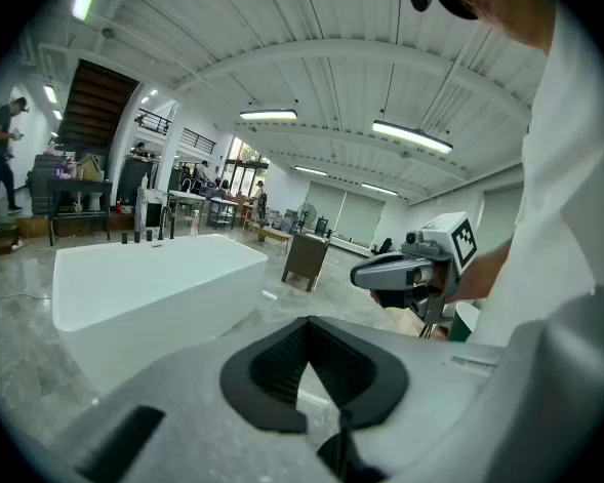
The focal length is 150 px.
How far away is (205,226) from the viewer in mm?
3826

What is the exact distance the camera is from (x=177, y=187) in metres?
2.999

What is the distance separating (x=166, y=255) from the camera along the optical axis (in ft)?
2.942

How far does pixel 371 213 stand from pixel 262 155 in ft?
13.993

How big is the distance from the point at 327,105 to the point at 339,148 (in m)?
1.604

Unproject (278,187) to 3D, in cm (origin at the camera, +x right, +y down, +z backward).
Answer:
(-87.3, -202.3, -555.1)

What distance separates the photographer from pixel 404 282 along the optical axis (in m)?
0.168

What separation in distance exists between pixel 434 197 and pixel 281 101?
473.2 centimetres

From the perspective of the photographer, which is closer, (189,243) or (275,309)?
(189,243)

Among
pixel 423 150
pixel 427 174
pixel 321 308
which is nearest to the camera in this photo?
pixel 321 308

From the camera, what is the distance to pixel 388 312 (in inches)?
88.06

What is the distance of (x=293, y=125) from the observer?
305.1cm

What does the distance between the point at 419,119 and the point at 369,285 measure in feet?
9.234

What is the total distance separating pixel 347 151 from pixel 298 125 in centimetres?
139.5

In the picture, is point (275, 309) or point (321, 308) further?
point (321, 308)

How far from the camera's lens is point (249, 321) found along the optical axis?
138.1cm

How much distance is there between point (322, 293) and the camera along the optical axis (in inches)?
92.90

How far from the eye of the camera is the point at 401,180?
13.536 feet

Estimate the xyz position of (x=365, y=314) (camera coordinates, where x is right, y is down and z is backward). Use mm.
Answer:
(933, 1069, -2056)

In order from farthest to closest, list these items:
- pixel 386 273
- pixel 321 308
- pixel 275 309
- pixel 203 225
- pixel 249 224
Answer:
pixel 249 224 → pixel 203 225 → pixel 321 308 → pixel 275 309 → pixel 386 273

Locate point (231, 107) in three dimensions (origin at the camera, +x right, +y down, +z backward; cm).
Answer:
(-155.2, -296.4, -261.4)

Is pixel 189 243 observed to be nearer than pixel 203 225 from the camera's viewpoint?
Yes

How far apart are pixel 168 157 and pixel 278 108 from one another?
236.0 centimetres
